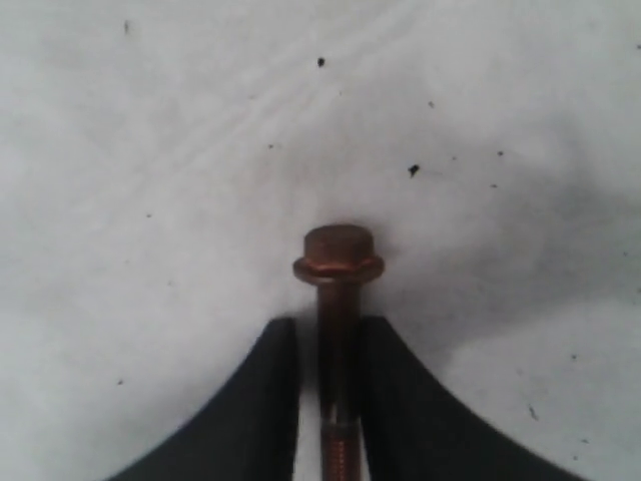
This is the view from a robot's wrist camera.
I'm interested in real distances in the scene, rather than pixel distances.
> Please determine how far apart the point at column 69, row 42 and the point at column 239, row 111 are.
41 mm
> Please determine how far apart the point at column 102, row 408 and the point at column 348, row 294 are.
71 mm
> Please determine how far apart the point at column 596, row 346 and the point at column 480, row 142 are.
59 mm
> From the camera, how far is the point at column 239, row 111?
114 mm
